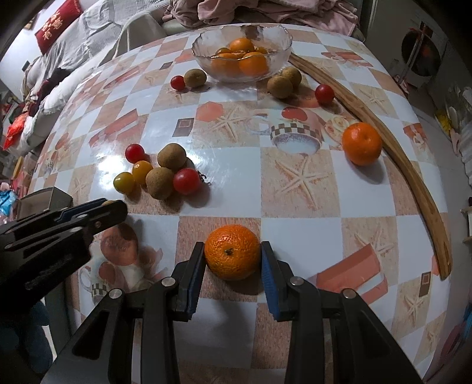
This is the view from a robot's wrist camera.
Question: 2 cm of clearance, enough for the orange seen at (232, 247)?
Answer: no

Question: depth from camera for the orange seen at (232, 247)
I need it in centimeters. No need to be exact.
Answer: about 10 cm

